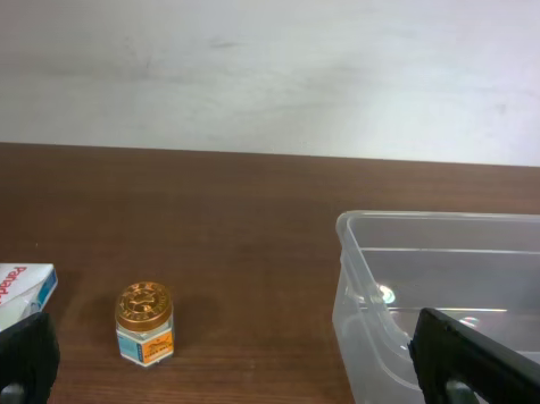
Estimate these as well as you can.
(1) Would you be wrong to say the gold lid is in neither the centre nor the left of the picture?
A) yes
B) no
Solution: A) yes
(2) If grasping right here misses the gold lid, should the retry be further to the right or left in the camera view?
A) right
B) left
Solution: B) left
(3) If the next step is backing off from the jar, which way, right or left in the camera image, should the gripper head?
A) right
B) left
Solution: A) right
